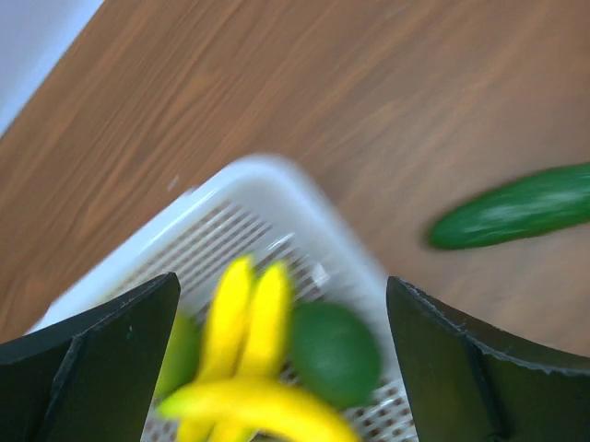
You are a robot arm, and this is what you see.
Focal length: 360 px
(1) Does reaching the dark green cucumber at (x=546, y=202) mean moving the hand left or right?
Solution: right
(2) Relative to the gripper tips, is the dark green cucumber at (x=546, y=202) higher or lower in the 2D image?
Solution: The dark green cucumber at (x=546, y=202) is higher in the 2D image.
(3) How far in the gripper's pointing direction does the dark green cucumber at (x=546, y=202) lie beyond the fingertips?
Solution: 10.0 centimetres or so.
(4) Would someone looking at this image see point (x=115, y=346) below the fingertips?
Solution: Yes.
